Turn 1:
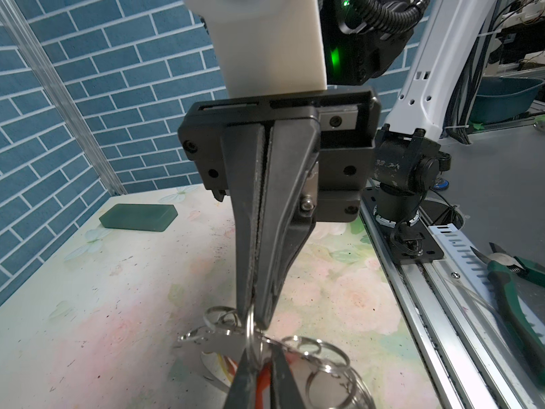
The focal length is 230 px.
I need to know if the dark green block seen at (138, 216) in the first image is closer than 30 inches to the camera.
Yes.
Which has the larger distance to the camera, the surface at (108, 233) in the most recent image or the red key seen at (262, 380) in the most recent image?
The surface at (108, 233) in the most recent image.
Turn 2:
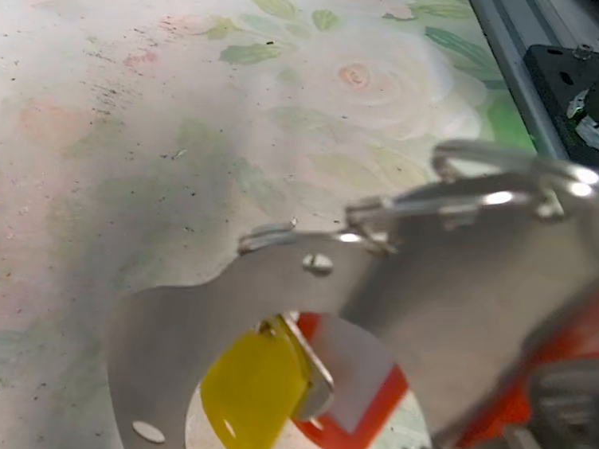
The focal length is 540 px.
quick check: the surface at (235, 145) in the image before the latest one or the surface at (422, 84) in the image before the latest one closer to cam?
The surface at (235, 145) in the image before the latest one.
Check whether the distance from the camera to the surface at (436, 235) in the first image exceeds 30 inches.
No.
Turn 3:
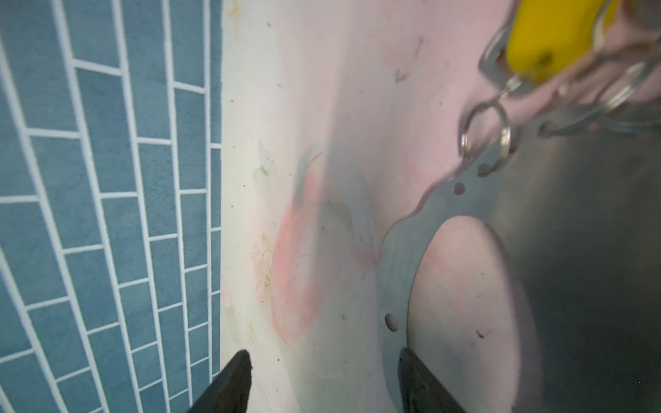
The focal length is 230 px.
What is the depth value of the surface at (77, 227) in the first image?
23.8 inches.
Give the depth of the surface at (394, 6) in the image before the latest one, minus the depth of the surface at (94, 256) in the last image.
8.5 inches.
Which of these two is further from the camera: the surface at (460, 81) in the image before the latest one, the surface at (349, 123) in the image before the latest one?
The surface at (460, 81) in the image before the latest one.
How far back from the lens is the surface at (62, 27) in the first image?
21.1 inches.
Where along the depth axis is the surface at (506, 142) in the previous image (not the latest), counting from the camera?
15.6 inches.
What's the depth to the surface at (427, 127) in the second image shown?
15.3 inches.
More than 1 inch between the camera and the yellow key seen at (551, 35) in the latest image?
Yes.
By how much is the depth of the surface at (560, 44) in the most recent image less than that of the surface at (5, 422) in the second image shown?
4.8 inches.
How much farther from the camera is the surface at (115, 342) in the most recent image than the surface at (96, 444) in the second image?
5.9 inches.
